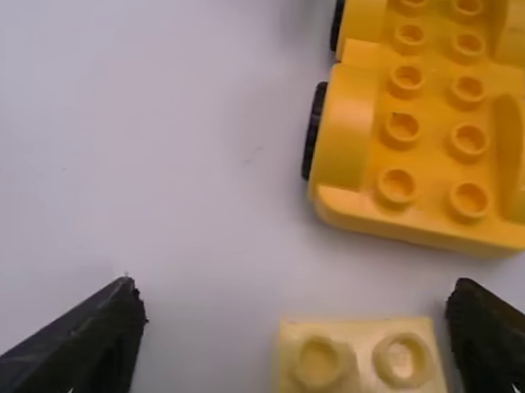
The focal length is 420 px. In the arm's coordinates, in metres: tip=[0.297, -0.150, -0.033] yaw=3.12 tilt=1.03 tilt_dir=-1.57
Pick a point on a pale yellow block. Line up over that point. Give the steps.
Pale yellow block: pixel (364, 361)
Spot straight below the gripper: (292, 310)
Offset right in the picture ~ 0.014 m
Offset up in the picture ~ -0.014 m
Picture right, in the arm's axes = (cos(yaw), sin(yaw)) = (cos(3.12), sin(3.12)) = (-1.000, 0.022)
Picture up, in the arm's axes = (-sin(yaw), cos(yaw)) = (-0.022, -1.000)
Move = offset right * picture right + offset up * picture up = 0.014 * (-1.000, 0.022) + (-0.014) * (-0.022, -1.000) = (-0.014, 0.014) m
New position = tip + move = (0.297, -0.150) + (-0.014, 0.014) = (0.283, -0.136) m
Length of the move = sqrt((-0.014)**2 + 0.014**2) = 0.01980 m
Lined up before moving (within 0.02 m)? 0.01980 < 0.02, so yes
